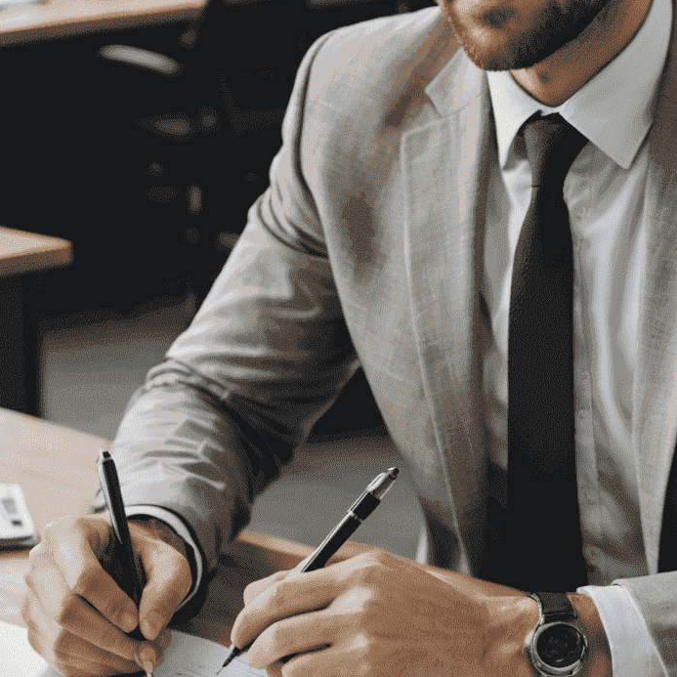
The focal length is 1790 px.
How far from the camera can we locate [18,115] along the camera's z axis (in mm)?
5208

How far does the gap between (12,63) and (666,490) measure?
4082mm

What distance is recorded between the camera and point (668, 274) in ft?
4.50

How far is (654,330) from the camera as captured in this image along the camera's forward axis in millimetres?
1372

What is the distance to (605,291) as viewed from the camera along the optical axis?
146 centimetres

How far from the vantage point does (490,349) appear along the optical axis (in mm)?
1501

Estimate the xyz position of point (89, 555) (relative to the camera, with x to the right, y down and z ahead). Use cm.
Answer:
(-17, 15, 123)

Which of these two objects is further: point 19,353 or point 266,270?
point 19,353

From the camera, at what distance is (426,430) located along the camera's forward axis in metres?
1.51

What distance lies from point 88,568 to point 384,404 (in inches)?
16.6

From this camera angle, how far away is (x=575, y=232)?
1.46 metres

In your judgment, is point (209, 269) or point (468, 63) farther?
point (209, 269)

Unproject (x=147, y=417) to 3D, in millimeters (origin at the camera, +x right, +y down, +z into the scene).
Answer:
(-163, 67, 1534)

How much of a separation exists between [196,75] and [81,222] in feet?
3.46

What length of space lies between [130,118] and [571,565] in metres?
4.02

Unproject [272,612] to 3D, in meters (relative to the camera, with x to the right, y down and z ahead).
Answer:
(-0.04, 0.18, 1.16)

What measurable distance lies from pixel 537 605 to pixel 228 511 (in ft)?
1.19

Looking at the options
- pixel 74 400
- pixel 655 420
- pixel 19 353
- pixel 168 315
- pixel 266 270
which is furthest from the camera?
pixel 168 315

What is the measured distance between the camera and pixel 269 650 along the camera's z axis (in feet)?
3.76

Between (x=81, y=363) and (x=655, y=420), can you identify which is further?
(x=81, y=363)

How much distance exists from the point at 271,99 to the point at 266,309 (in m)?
3.18

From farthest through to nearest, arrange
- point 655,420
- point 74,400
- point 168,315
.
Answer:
1. point 168,315
2. point 74,400
3. point 655,420

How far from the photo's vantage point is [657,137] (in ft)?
4.61
